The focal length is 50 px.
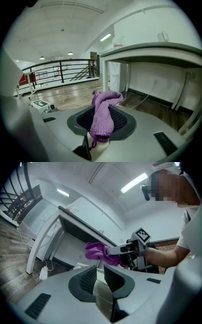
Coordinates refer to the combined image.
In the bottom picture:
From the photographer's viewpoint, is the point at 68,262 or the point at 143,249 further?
the point at 68,262

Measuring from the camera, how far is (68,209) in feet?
2.637

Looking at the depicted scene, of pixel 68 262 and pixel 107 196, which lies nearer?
pixel 68 262

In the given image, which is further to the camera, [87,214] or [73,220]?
[87,214]

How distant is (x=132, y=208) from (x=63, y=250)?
129.01 inches

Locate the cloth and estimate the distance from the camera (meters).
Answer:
[97, 252], 0.185 meters

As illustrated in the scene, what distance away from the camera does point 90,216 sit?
4.677 feet

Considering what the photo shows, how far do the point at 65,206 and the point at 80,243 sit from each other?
314.2cm

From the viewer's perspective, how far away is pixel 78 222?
46.6 cm

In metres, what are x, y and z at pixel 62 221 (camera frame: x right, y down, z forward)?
(-0.543, -0.295, 0.541)

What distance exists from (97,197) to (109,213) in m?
0.910

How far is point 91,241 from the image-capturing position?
2.991 ft

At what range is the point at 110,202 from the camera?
6.792 ft

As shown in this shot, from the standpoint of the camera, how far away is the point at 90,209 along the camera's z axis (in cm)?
144.8

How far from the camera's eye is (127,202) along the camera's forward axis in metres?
1.779

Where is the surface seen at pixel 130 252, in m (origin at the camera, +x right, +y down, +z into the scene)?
(0.104, 0.034, 0.160)

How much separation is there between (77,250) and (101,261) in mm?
725

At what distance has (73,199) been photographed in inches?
89.54
